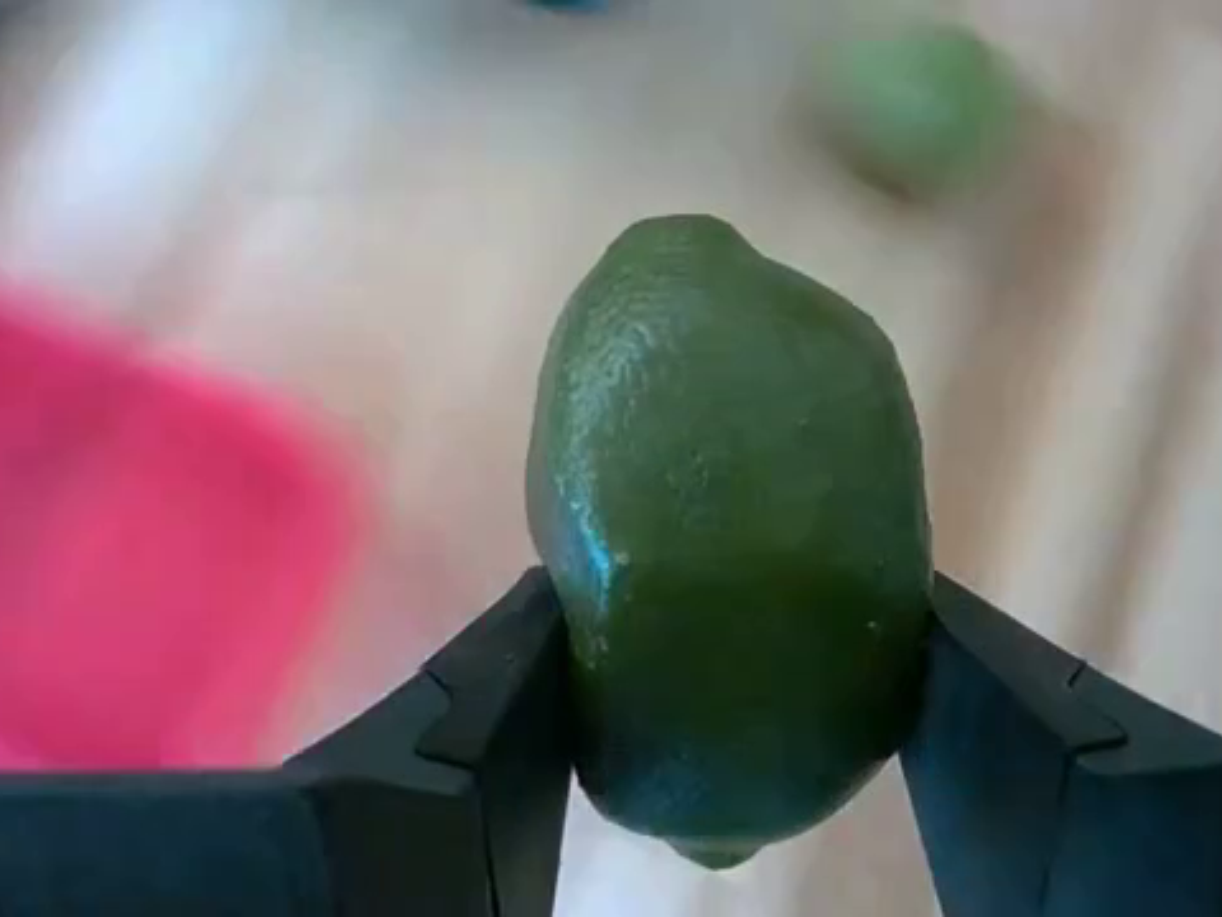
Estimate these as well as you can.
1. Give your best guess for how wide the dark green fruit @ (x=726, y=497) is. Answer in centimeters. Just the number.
4.1
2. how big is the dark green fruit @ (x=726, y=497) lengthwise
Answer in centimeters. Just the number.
7.0
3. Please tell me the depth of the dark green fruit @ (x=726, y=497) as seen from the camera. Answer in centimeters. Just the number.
8.1
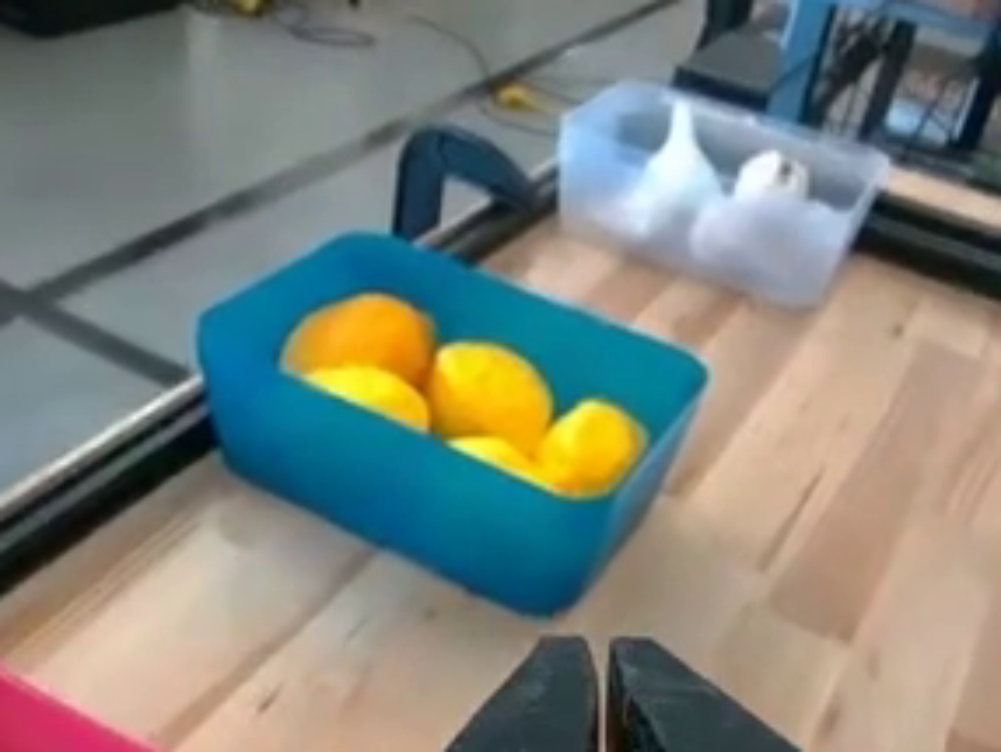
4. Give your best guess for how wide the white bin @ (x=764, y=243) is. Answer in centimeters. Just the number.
18.2
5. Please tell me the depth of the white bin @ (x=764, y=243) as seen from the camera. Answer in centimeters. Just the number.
66.7
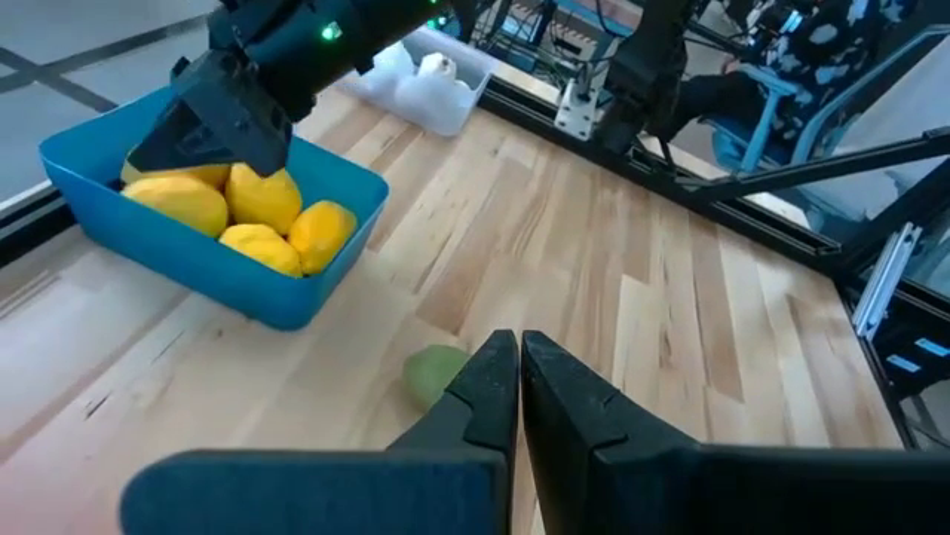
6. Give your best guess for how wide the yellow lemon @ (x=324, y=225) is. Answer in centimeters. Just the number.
4.9
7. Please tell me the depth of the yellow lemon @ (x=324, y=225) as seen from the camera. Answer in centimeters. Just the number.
34.3
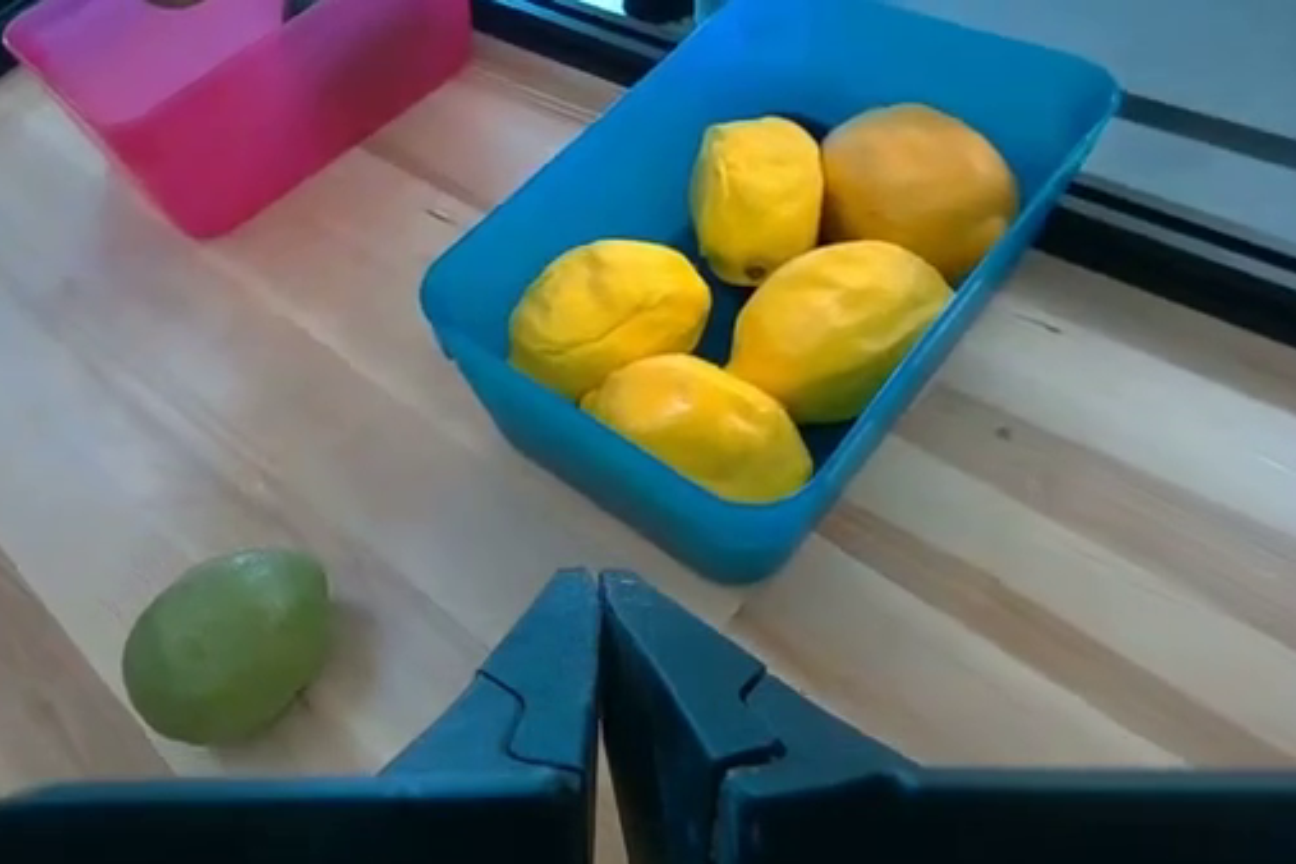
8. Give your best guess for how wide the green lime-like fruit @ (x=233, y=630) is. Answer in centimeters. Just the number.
6.1
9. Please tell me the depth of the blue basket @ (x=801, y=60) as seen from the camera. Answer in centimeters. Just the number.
29.6
